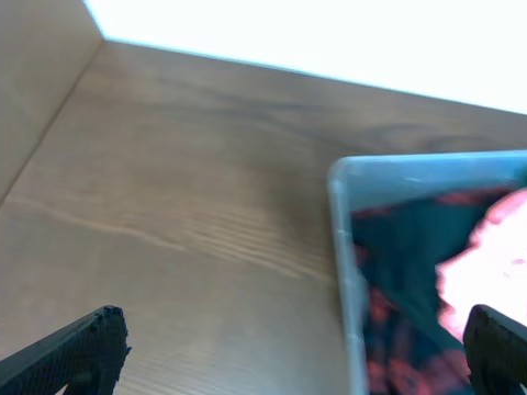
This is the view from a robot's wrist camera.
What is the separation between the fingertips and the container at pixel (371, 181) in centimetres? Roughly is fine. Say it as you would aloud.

Thirty-five centimetres.

